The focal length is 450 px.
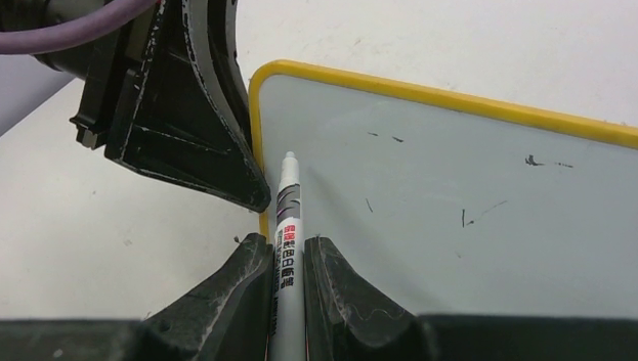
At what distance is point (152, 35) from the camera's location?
0.646ft

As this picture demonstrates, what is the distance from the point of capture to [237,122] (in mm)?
239

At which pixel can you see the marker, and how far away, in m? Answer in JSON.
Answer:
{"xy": [287, 212], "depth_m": 0.165}

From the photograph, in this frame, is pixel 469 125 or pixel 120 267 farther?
pixel 120 267

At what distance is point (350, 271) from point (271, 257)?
3.1 centimetres

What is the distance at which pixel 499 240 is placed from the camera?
0.204 meters

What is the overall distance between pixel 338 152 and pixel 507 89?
292 millimetres

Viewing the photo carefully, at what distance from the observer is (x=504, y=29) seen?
1.616ft

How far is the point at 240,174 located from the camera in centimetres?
23.5

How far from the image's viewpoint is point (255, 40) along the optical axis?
0.562 m

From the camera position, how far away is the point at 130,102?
21.0cm

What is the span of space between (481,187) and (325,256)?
107 millimetres

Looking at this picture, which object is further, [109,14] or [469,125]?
[469,125]

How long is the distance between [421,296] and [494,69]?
1.006 feet

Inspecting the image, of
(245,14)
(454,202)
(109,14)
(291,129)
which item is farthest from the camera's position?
(245,14)

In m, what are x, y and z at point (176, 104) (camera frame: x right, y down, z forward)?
(-0.070, -0.037, 0.217)

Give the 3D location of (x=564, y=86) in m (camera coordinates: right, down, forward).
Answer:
(0.233, -0.089, 0.432)

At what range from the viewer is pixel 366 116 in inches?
8.04
